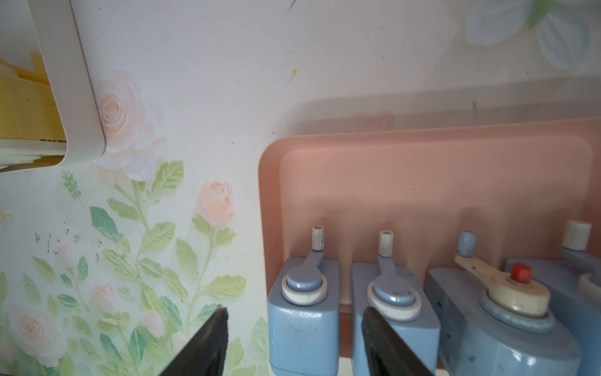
(1) need to line the fingers up with the pink tray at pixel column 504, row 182, which way, left or right?
Solution: right
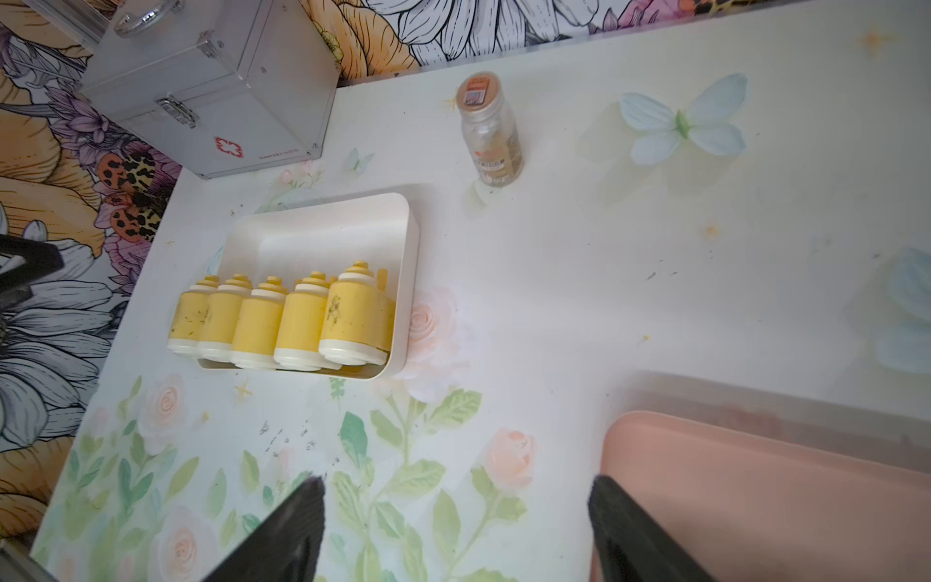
(2) need to line the fingers up with the pink tray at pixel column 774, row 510, which way, left or right?
Solution: right
